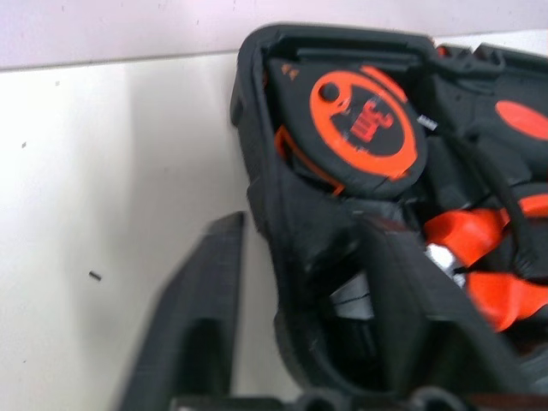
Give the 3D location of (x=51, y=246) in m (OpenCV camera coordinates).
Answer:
(-0.074, 0.013, 0.111)

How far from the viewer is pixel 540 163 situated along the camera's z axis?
0.469ft

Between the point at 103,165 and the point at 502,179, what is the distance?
0.503 feet

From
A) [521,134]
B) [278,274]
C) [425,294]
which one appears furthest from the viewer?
[521,134]

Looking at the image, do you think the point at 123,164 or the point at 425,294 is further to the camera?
the point at 123,164

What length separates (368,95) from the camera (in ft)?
0.43

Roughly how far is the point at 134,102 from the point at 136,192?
0.04 meters

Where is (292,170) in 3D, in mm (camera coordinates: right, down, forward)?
(6, -13, 120)

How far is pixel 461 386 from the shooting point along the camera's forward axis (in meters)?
0.07

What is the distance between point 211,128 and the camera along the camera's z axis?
145 mm

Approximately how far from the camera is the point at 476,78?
15.8 centimetres

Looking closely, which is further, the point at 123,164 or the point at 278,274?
the point at 123,164

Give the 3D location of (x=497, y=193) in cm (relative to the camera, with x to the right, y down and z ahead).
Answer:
(8.1, -0.5, 12.0)

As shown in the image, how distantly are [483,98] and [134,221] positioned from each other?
0.16m

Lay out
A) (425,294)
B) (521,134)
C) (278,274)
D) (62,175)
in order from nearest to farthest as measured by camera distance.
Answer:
(425,294) < (278,274) < (62,175) < (521,134)

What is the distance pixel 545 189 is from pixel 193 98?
151 millimetres

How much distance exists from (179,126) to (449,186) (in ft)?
0.37

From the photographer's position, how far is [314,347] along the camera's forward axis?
0.302 ft

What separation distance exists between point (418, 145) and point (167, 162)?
0.10m

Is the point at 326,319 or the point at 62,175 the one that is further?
the point at 62,175

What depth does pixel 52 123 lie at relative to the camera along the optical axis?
0.421 ft

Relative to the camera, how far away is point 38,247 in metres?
0.11

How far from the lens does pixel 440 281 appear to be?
6.9 centimetres
